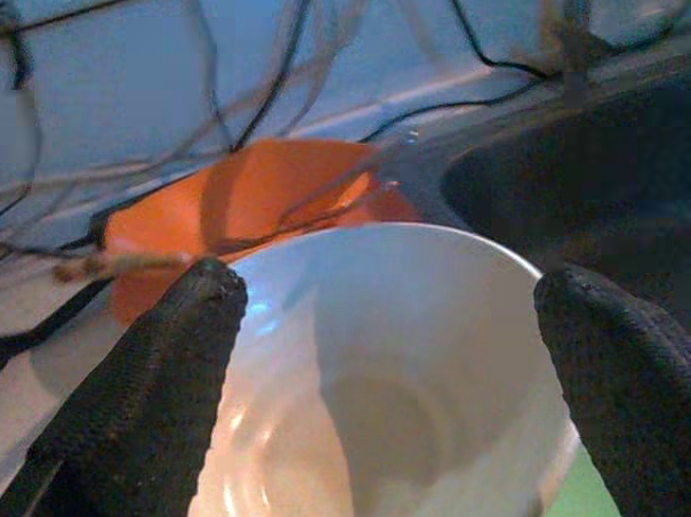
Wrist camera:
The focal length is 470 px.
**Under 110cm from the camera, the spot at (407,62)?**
Yep

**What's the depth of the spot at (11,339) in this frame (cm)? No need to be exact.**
34cm

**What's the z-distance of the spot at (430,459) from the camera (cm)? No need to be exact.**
16cm

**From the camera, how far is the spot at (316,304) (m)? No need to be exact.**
0.19m

